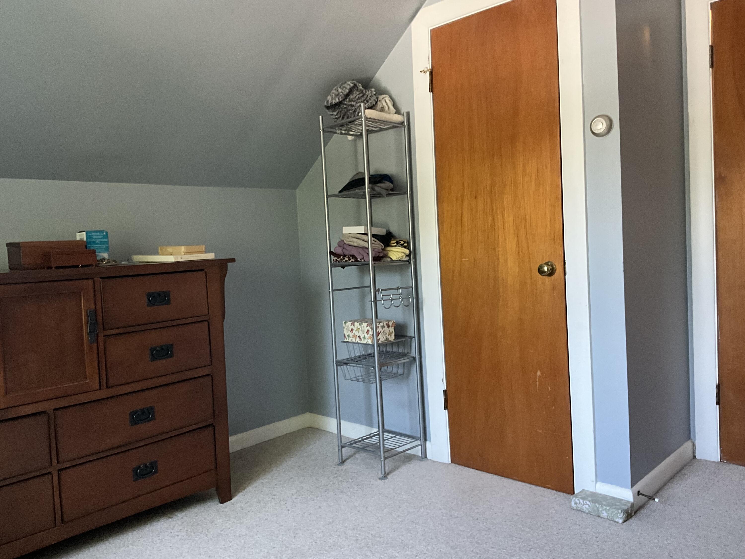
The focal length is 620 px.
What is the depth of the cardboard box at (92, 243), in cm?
254.9
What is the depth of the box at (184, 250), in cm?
275.8
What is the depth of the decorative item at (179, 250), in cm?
275.8
